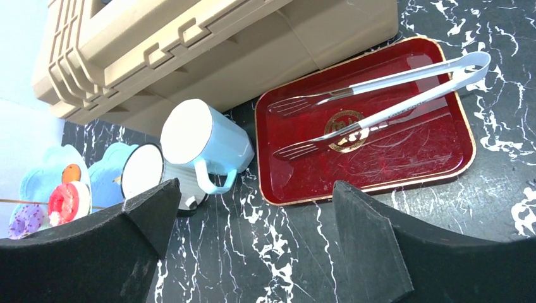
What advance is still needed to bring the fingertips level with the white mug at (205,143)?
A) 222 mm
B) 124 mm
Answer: B) 124 mm
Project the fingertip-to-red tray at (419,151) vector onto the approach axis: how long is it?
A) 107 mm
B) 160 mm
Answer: A) 107 mm
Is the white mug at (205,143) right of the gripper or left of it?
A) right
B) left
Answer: B) left
